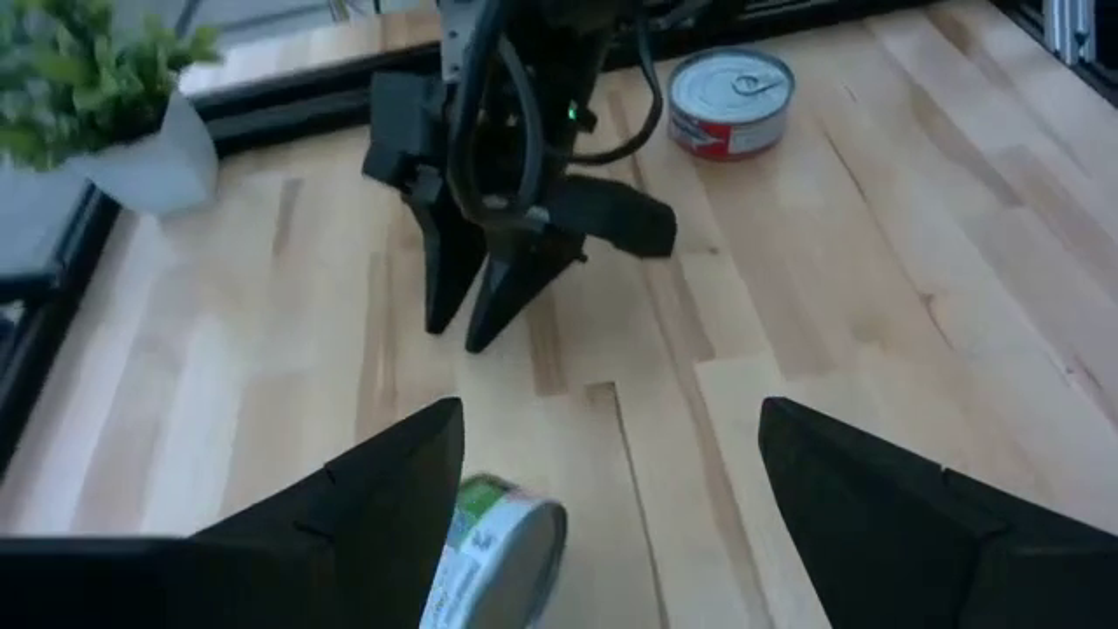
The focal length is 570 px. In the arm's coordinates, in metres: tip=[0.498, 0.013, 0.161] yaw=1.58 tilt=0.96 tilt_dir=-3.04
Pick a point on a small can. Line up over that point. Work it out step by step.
Small can: pixel (731, 84)
Going straight down, the gripper lands at: (644, 584)
Gap right in the image ≈ 0.087 m
Gap up in the image ≈ 0.307 m
Image right, in the arm's axes = (cos(yaw), sin(yaw)) = (cos(1.58), sin(1.58)) = (-0.009, 1.000)
Image up, in the arm's axes = (-sin(yaw), cos(yaw)) = (-1.000, -0.009)
Move = gap right × image right + gap up × image up = 0.087 × (-0.009, 1.000) + 0.307 × (-1.000, -0.009) = (-0.308, 0.084) m
Goal = tip + move = (0.498, 0.013) + (-0.308, 0.084) = (0.190, 0.097) m
Distance to move = √((-0.308)² + 0.084²) = 0.319 m
Lined up to begin with (within 0.02 m)? 0.319 ≥ 0.02, so no
